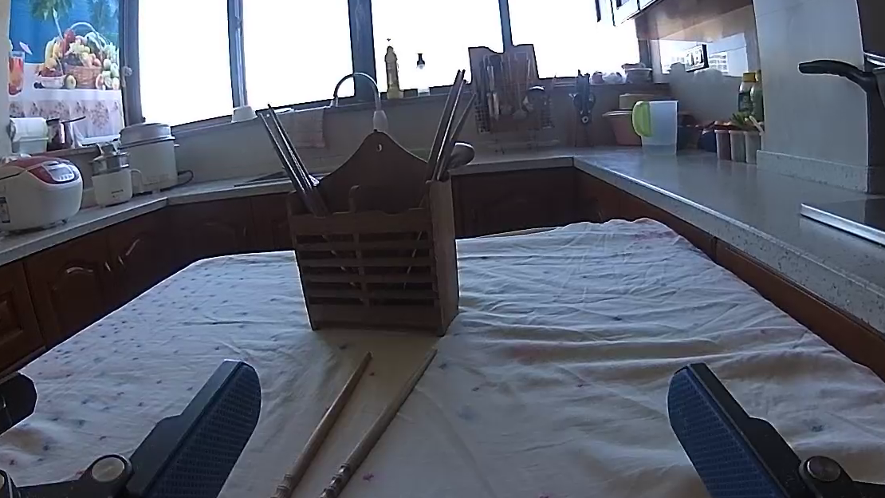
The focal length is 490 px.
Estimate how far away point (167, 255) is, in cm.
153.9
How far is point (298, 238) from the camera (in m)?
0.456
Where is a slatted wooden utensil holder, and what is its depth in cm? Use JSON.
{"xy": [377, 263], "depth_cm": 44.0}
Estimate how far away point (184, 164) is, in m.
2.091
